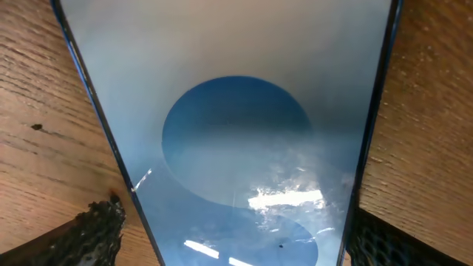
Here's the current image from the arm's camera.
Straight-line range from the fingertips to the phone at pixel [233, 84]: 2.2 in.
